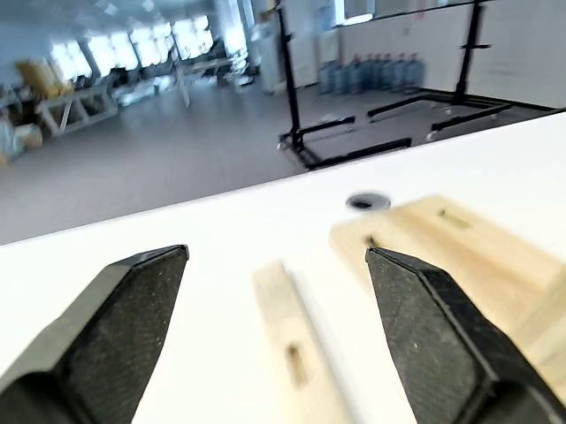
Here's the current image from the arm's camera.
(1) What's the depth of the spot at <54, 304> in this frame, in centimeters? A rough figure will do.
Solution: About 30 centimeters
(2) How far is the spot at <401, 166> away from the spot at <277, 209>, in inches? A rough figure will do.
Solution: About 9 inches
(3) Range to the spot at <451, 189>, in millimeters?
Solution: About 363 millimeters
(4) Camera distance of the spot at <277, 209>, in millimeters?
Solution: About 390 millimeters
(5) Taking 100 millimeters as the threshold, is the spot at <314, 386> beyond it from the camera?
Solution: Yep
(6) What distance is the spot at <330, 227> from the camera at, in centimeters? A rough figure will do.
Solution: About 34 centimeters
